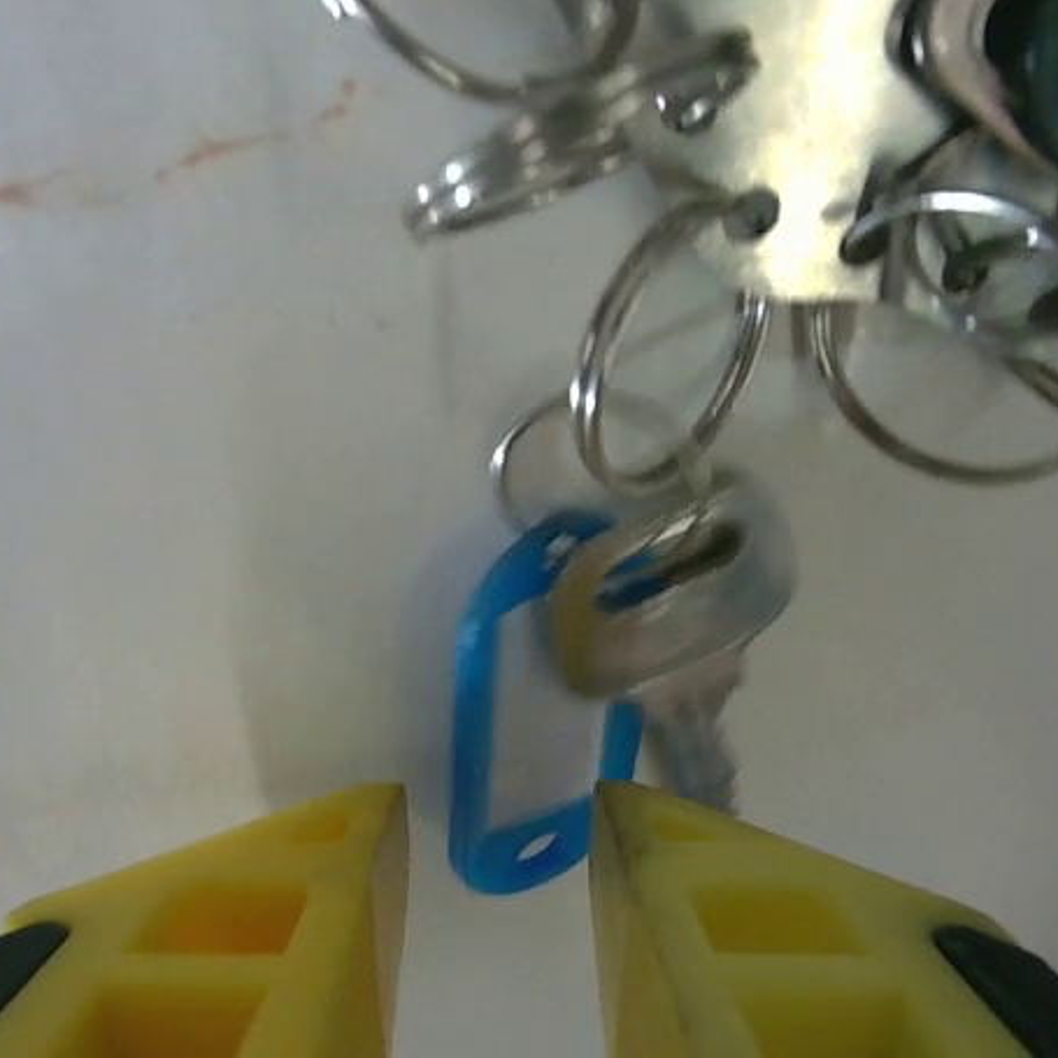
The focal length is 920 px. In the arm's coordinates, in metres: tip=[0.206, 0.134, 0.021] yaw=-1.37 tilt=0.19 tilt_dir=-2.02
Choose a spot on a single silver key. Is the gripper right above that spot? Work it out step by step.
Single silver key: pixel (675, 605)
Going straight down, the gripper lands at: (495, 789)
Error right in the picture ≈ 0.017 m
Error up in the picture ≈ 0.024 m
Picture right, in the arm's axes = (cos(yaw), sin(yaw)) = (cos(-1.37), sin(-1.37)) = (0.199, -0.980)
Picture up, in the arm's axes = (-sin(yaw), cos(yaw)) = (0.980, 0.199)
Move = error right * picture right + error up * picture up = 0.017 * (0.199, -0.980) + 0.024 * (0.980, 0.199) = (0.027, -0.012) m
Target = tip + move = (0.206, 0.134) + (0.027, -0.012) = (0.233, 0.122) m
Length of the move = sqrt(0.027^2 + (-0.012)^2) = 0.030 m
Lined up (within 0.02 m)? 0.030 >= 0.02, so no
